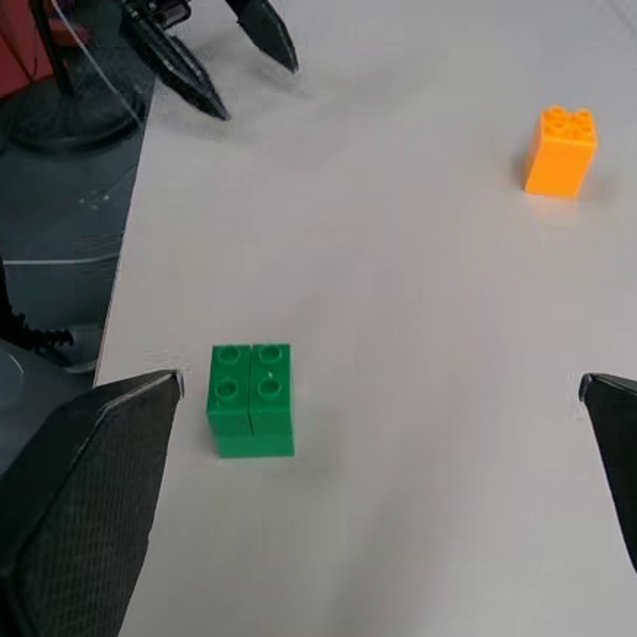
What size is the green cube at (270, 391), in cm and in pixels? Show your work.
Real span ≈ 3.3 cm
Edge pixels: (269, 345), (271, 433)
Span in pixels = sqrt((271 - 269)^2 + (433 - 345)^2) = 88 px
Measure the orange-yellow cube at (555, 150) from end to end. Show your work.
Real span ≈ 3.3 cm
Edge pixels: (533, 144), (590, 160)
Span in pixels = sqrt((590 - 533)^2 + (160 - 144)^2) = 59 px
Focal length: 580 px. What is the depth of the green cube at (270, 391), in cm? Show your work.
Depth = focal length * real span / span in pixels = 580 * 3.3 / 88 = 21.8 cm
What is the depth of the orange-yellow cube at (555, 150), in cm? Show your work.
Depth = focal length * real span / span in pixels = 580 * 3.3 / 59 = 32.4 cm
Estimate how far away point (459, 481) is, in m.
0.231
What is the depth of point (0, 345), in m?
0.399
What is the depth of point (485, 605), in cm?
20.3
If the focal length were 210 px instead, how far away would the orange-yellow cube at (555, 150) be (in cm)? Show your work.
Depth = focal length * real span / span in pixels = 210 * 3.3 / 59 = 11.7 cm
